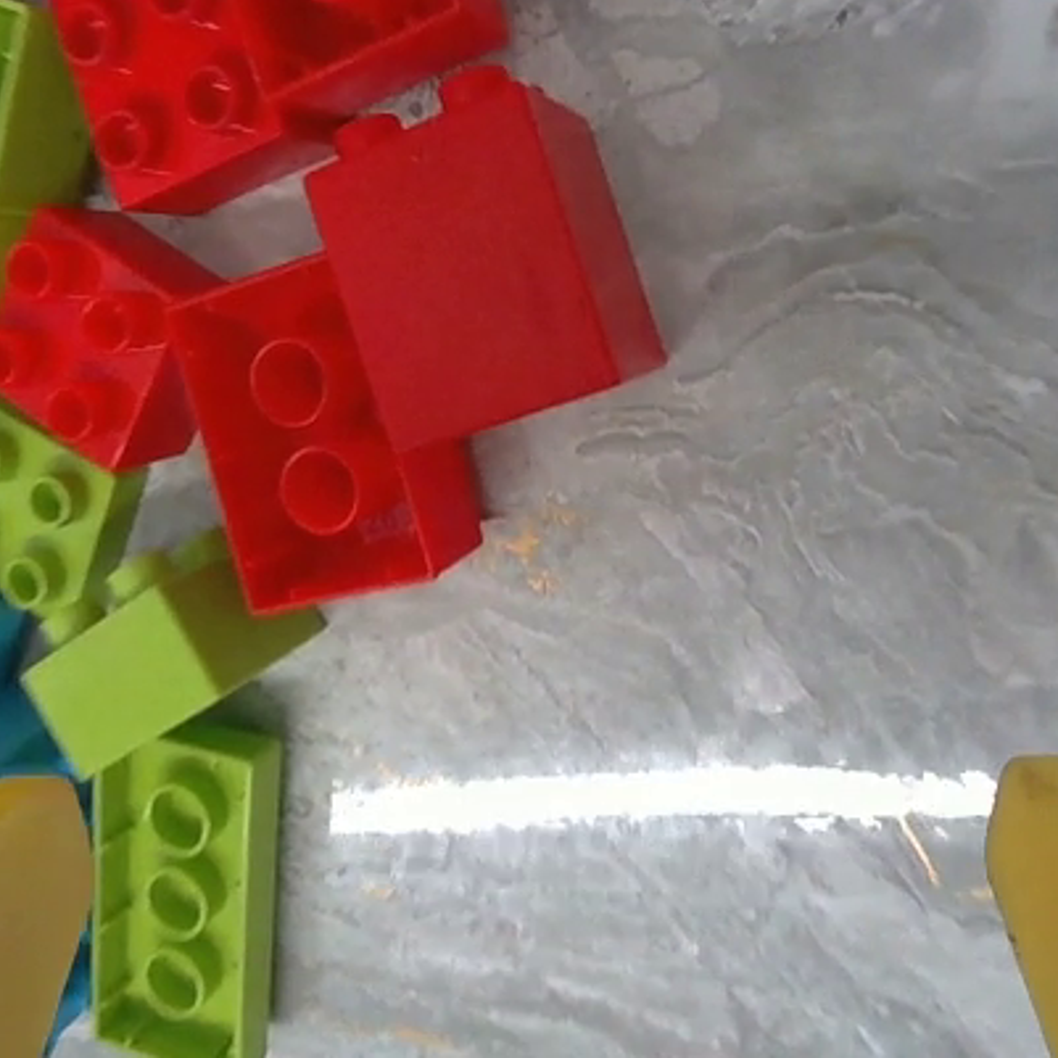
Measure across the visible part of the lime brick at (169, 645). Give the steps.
Real size ≈ 2.5 cm
Endpoints: (122, 569), (208, 708)
Size in the image = √((208 - 122)² + (708 - 569)²) = 163 px
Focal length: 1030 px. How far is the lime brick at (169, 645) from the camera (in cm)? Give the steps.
Depth = focal length · real size / size in the image = 1030 · 2.5 / 163 = 15.8 cm
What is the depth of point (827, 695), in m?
0.15
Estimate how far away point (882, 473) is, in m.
0.14
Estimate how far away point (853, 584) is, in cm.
14.8
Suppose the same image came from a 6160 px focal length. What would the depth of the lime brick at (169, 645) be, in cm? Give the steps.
Depth = focal length · real size / size in the image = 6160 · 2.5 / 163 = 94.5 cm
